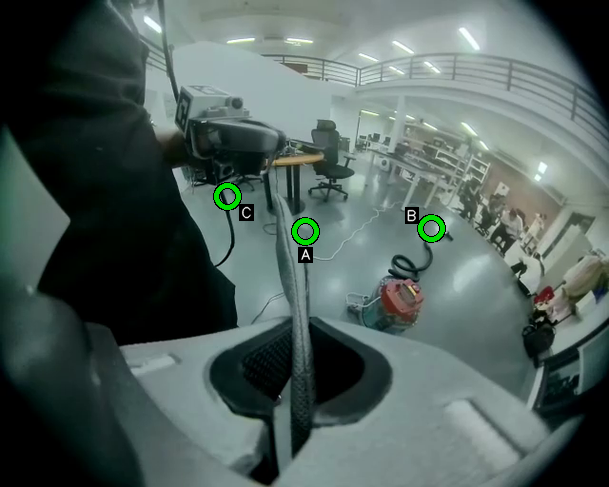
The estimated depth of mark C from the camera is 2.28 m.
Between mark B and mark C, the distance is 3.42 m.
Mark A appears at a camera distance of 1.63 m.
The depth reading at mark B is 1.80 m.
